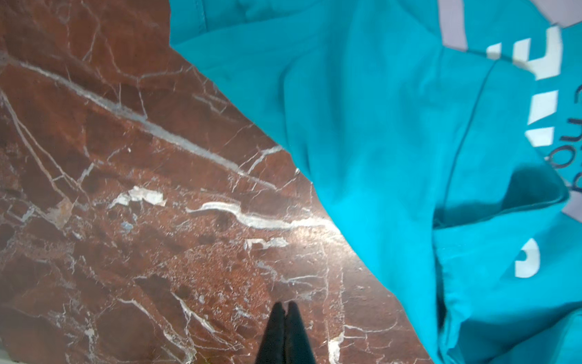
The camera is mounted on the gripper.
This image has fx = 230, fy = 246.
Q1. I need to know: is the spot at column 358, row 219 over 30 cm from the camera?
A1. Nope

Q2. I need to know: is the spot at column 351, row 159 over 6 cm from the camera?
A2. Yep

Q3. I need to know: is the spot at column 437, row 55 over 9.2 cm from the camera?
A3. Yep

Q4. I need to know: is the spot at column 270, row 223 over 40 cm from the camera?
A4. Nope

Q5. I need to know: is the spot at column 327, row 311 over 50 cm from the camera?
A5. Nope

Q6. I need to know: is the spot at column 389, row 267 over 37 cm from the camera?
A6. Nope

